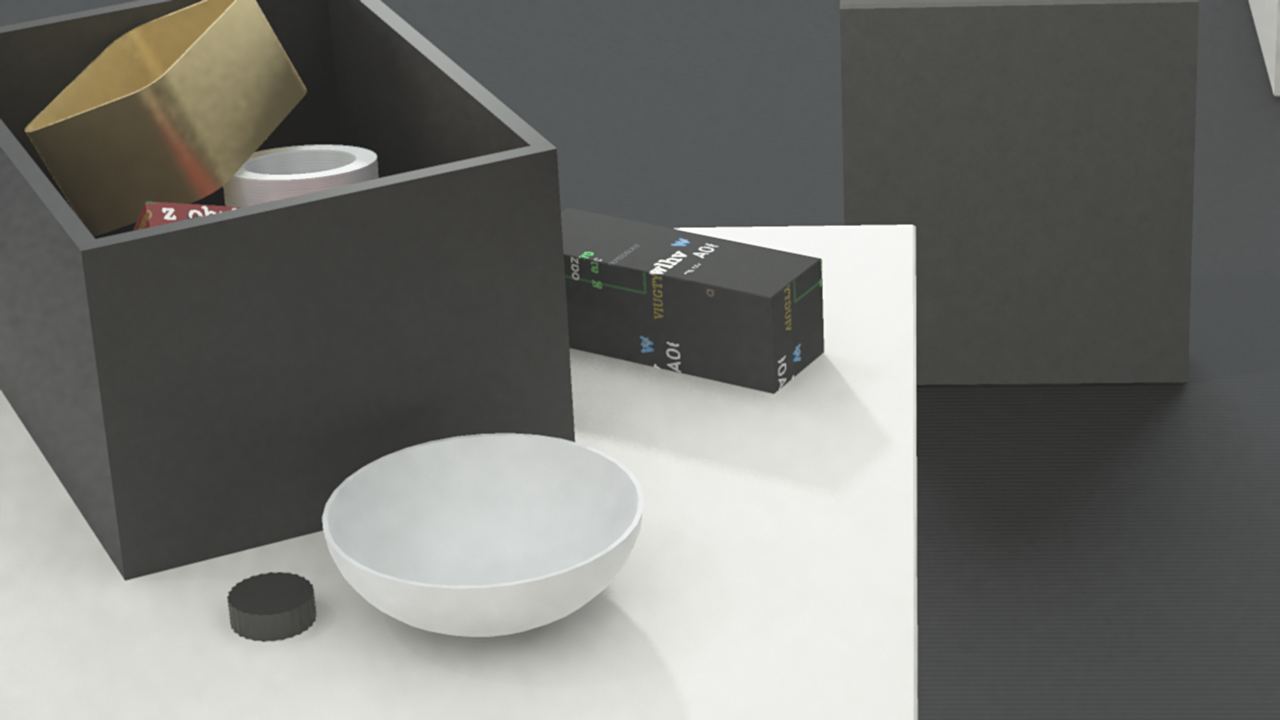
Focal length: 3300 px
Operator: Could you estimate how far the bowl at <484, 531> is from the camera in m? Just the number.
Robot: 2.02
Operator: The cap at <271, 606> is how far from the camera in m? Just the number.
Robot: 1.93
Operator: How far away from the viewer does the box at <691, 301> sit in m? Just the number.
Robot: 2.19
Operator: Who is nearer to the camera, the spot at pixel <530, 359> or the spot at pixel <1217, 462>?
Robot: spot at pixel <530, 359>
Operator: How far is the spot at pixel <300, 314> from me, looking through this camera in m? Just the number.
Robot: 1.99
